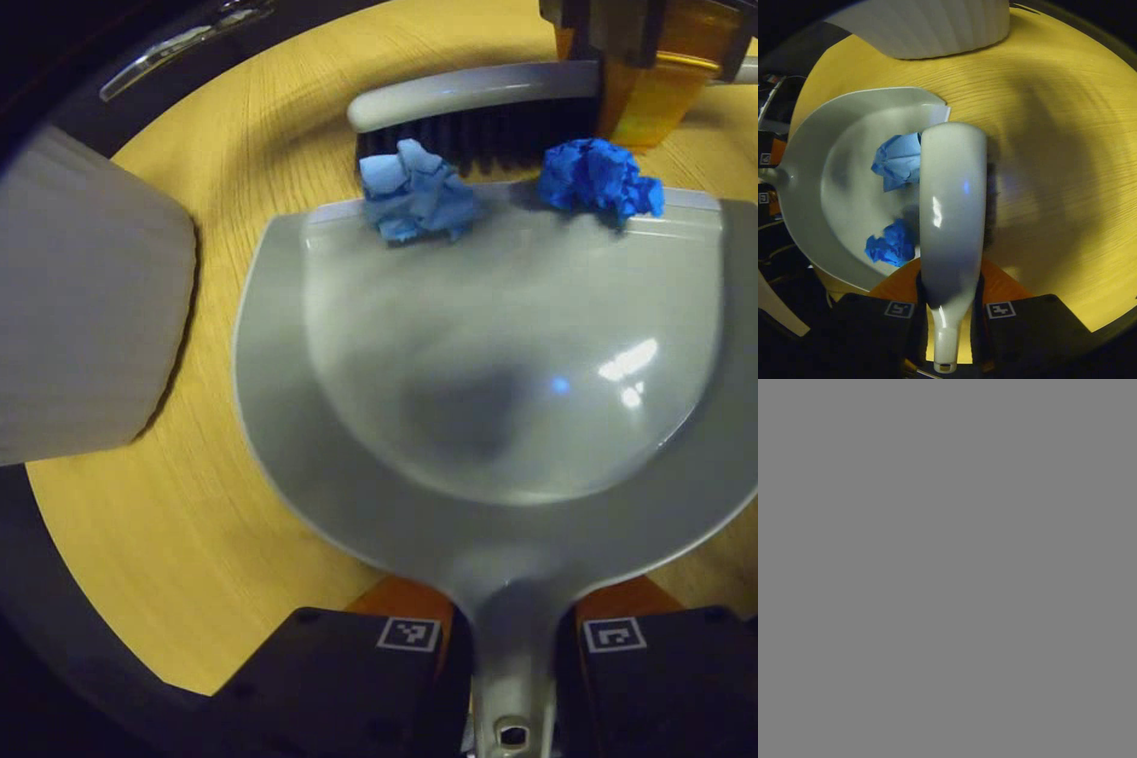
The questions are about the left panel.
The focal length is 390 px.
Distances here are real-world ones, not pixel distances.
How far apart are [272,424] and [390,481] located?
0.050 meters

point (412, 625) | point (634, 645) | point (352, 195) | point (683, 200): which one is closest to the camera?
point (634, 645)

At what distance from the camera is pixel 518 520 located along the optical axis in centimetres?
11.7

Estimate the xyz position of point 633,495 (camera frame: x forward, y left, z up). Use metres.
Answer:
(0.104, -0.083, -0.046)

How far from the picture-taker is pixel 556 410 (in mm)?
127

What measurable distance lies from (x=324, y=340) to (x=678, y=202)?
16.0 centimetres

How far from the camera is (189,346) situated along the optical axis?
0.199 metres

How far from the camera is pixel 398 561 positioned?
10.9cm

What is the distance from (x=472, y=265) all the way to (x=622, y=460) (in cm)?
10.1

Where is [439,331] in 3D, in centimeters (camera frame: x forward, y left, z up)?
(14.3, -2.2, 2.0)

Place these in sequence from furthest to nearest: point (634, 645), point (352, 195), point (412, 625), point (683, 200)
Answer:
point (352, 195) → point (683, 200) → point (412, 625) → point (634, 645)

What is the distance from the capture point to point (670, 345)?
0.370 feet

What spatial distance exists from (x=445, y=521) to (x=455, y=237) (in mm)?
118

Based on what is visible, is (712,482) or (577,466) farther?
(577,466)

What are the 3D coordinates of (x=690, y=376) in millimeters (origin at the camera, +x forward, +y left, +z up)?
(109, -113, 3)

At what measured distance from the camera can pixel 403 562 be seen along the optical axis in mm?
108

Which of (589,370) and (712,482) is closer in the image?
(712,482)

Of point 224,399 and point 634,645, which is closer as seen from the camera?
point 634,645

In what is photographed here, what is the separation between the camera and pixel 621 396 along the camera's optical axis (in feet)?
0.390

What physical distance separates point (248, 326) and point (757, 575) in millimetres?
268

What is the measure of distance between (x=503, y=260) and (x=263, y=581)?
0.209 meters

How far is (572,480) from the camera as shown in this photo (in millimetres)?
121

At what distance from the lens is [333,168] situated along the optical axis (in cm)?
17.6
